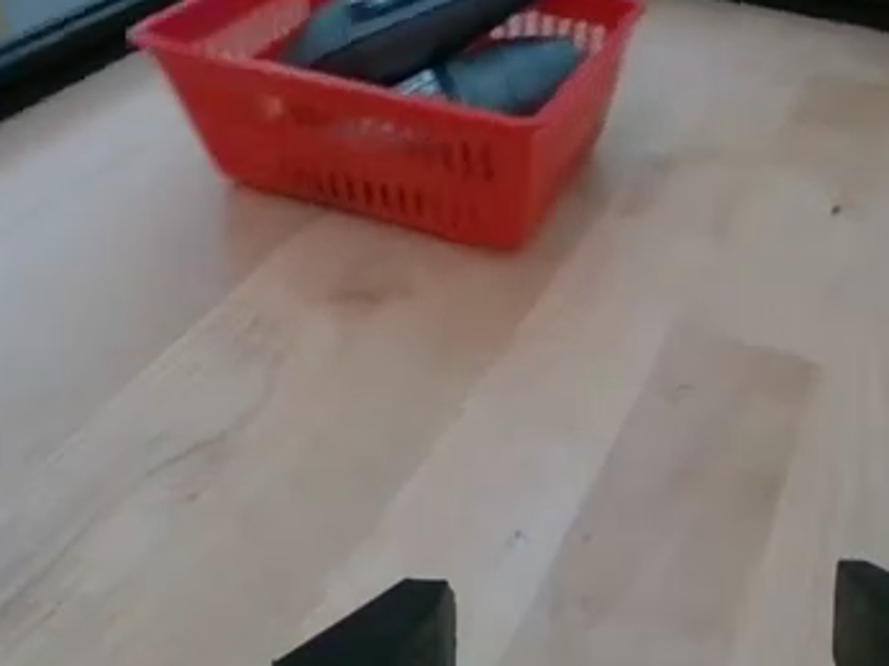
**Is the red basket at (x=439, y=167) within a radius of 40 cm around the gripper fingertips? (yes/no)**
yes

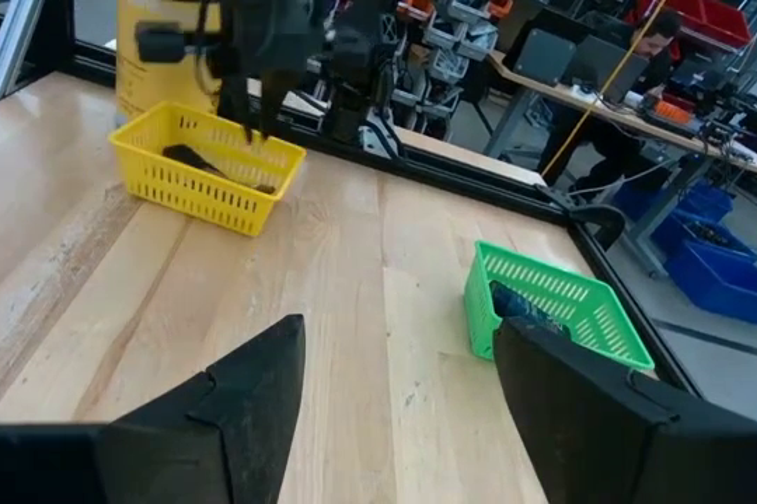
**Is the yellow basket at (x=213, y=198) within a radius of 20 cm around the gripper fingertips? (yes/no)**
no

